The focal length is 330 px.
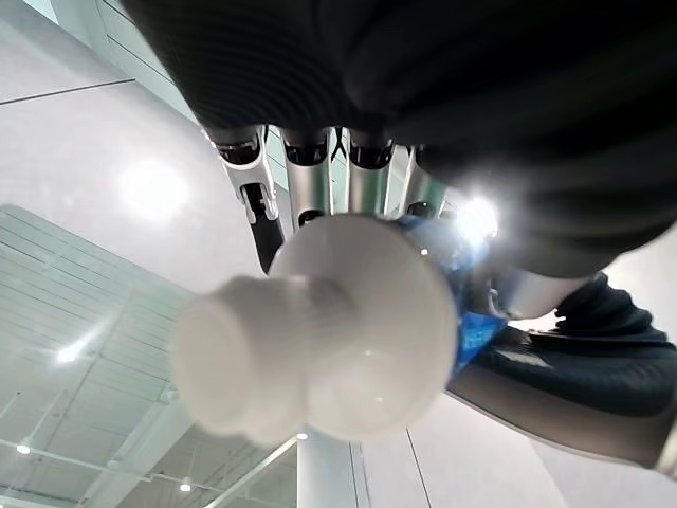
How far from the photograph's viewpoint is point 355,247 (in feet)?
0.296

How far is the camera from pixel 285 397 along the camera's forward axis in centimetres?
7.6

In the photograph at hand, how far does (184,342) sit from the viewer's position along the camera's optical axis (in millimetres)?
77

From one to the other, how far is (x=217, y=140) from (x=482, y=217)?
0.292ft

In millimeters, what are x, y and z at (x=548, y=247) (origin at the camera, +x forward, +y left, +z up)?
(75, -46, 6)

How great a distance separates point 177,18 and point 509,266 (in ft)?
0.306

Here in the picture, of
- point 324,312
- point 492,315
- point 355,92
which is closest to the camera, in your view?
point 355,92

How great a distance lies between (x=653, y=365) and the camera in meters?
0.190

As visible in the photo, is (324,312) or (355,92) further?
(324,312)

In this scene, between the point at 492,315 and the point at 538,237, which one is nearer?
the point at 538,237

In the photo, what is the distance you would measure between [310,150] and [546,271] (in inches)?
4.21

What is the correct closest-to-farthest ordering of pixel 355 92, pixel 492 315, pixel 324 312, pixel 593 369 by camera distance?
pixel 355 92
pixel 324 312
pixel 492 315
pixel 593 369

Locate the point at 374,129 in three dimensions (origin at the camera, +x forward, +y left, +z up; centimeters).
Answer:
(7.9, -0.7, 3.4)

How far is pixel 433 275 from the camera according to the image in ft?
0.272

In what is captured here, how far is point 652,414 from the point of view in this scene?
6.63 inches

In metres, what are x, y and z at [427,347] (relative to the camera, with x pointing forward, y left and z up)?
(0.080, -0.020, -0.018)

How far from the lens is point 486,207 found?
7.3 cm

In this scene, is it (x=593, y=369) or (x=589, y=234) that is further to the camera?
(x=593, y=369)

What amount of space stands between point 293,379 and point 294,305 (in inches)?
0.68

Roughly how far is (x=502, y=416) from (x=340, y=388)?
0.548 ft

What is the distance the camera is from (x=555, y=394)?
0.620ft

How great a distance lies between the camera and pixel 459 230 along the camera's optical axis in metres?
0.106

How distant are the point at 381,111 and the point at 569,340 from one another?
0.756 ft
